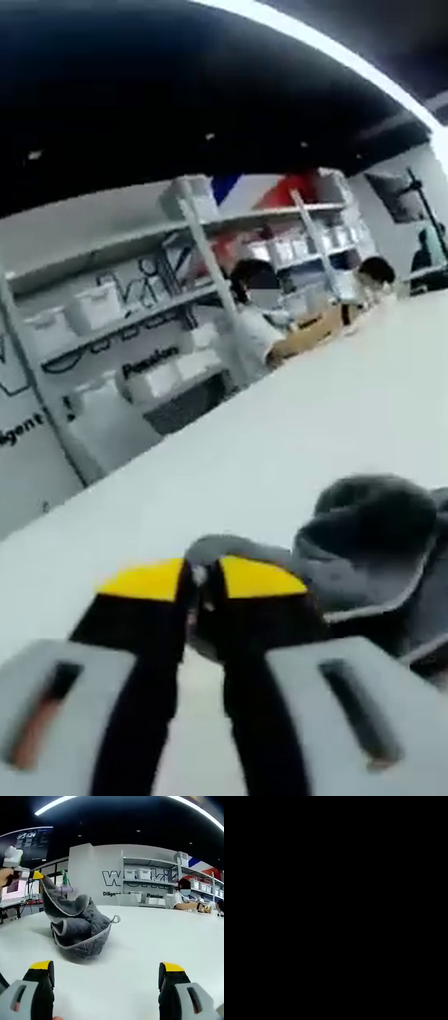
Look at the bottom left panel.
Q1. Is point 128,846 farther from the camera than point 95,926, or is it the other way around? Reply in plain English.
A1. Point 128,846 sits farther back.

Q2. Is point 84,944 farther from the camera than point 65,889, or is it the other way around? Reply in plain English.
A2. Point 65,889 sits farther back.

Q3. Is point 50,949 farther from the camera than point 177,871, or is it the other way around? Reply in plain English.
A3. Point 177,871 sits farther back.

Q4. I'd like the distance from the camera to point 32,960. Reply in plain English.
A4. Estimated at 145 millimeters.

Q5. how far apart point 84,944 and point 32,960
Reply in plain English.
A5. Close to 141 millimeters.

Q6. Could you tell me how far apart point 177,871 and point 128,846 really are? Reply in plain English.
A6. My estimate is 1708 millimeters.

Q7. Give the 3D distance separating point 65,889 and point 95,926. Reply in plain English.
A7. That's roughly 2440 millimeters.

